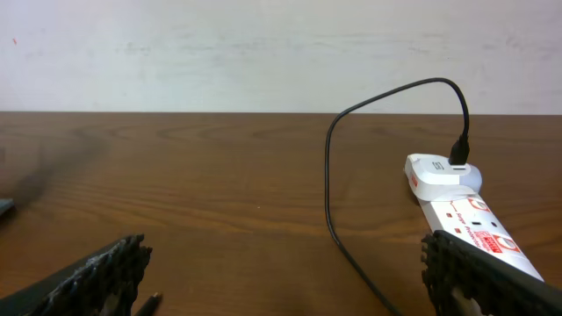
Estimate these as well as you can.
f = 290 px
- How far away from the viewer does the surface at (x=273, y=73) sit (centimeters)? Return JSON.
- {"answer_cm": 58.7}
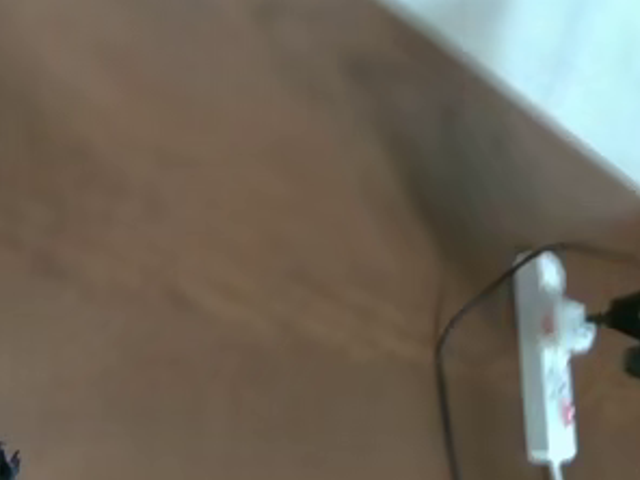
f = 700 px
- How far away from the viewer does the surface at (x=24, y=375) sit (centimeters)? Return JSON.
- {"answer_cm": 35.8}
